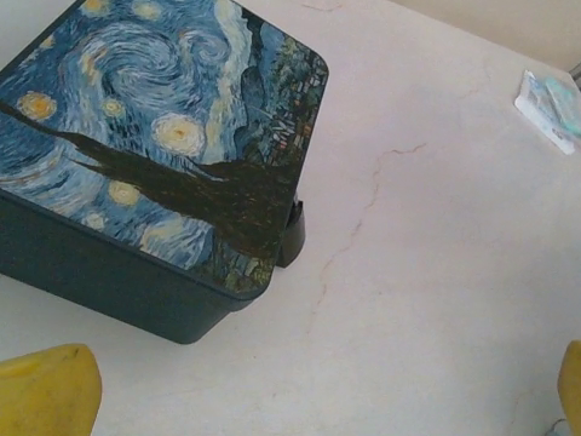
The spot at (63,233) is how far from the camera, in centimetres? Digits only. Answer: 17.6
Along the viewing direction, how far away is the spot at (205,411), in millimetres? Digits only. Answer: 236
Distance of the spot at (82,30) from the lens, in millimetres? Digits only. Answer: 211
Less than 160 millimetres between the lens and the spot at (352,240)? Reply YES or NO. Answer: NO
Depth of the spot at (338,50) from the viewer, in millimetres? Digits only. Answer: 436
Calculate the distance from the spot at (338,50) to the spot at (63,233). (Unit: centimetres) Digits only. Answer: 33.2
